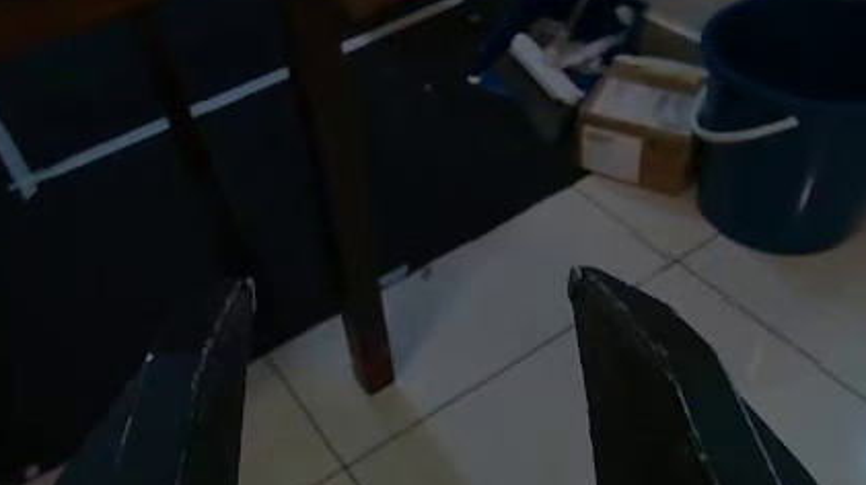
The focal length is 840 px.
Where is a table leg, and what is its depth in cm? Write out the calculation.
Pixel: (323, 95)
Opposite edges: (307, 135), (359, 126)
Size in pixels = √((359 - 307)² + (135 - 126)²) = 53 px
True size ≈ 5.2 cm
Depth = focal length · true size / size in pixels = 840 · 5.2 / 53 = 82.4 cm
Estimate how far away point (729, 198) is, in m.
1.121
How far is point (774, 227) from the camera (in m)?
1.093
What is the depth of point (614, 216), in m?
1.222
